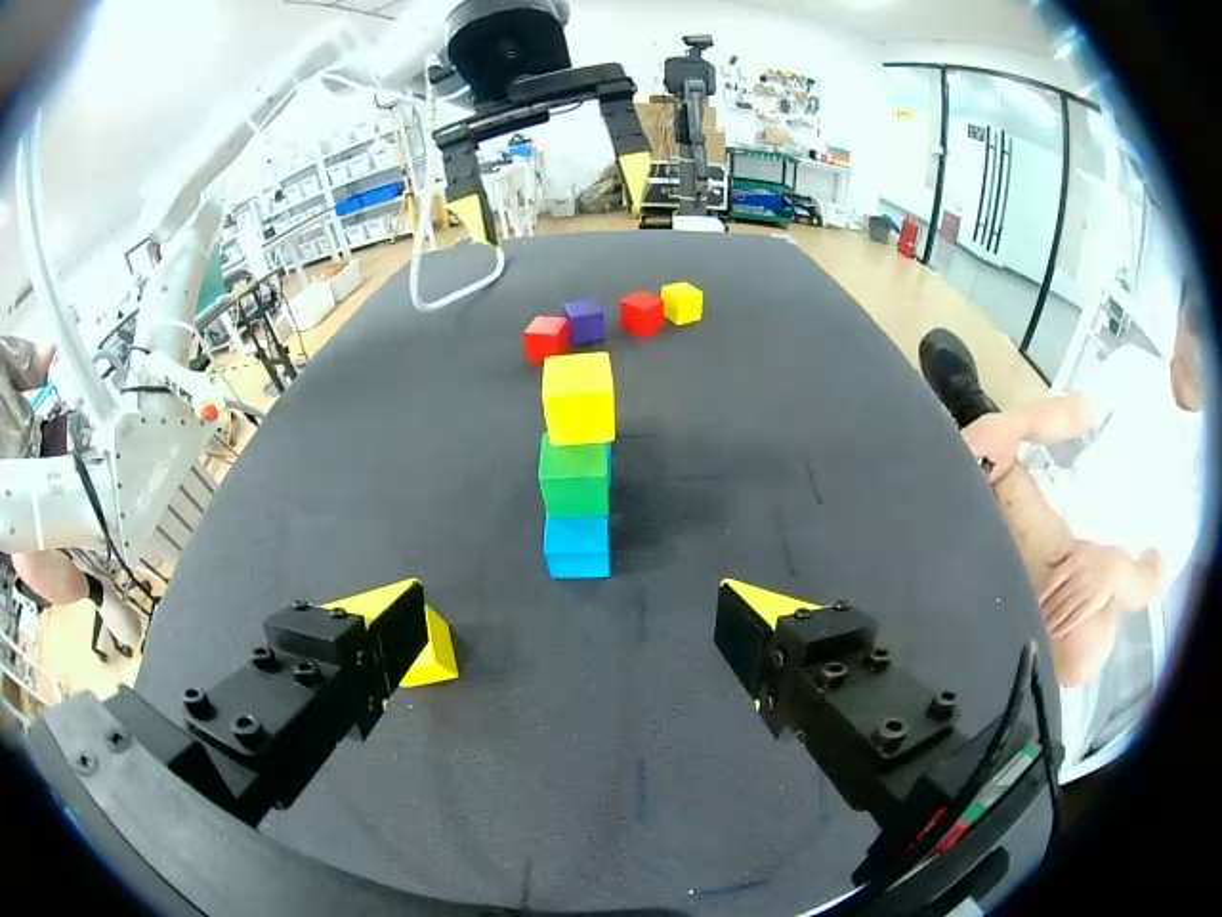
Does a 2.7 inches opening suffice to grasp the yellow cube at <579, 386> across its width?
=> Yes.
